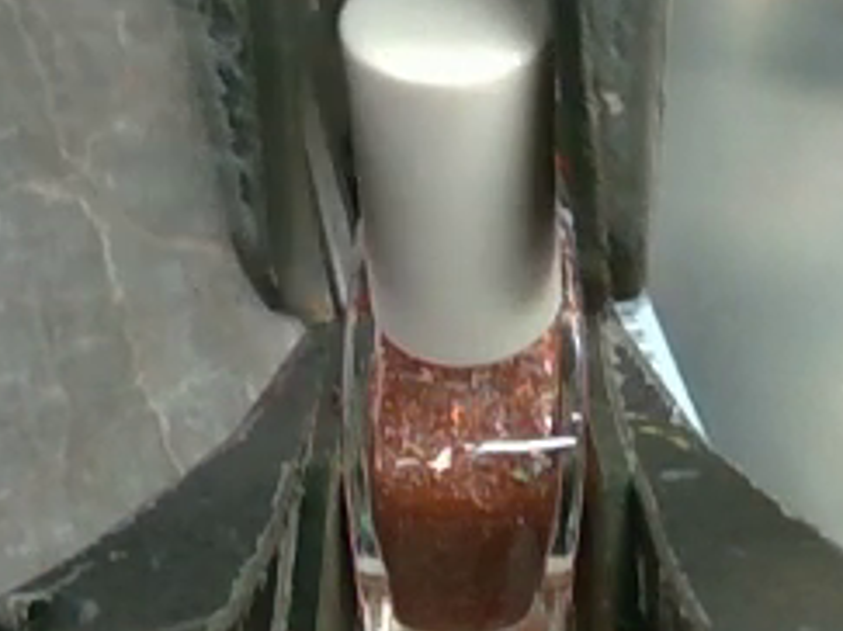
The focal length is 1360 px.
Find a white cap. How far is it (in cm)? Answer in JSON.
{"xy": [445, 36], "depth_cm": 9.4}
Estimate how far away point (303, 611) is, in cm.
8.5
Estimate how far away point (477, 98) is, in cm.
9.2
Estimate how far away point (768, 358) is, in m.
0.562
